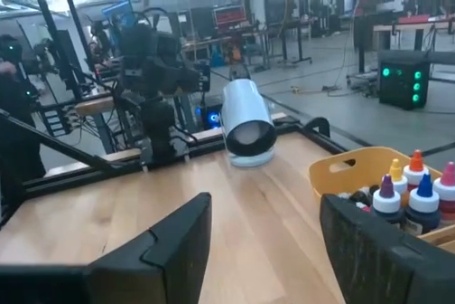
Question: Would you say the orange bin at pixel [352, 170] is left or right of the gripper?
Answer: Should be right.

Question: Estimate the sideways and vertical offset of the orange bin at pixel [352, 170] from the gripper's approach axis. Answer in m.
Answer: You'd move 0.18 meters right and 0.13 meters down.

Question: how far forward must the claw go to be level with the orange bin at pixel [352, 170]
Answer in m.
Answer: It's 0.35 meters.

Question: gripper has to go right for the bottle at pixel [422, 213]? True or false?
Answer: true

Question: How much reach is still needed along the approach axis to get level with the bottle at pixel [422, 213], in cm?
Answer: Still 18 centimeters.

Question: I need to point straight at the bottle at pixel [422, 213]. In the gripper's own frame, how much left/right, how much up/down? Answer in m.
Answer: It's 0.19 meters right and 0.11 meters down in the gripper's frame.

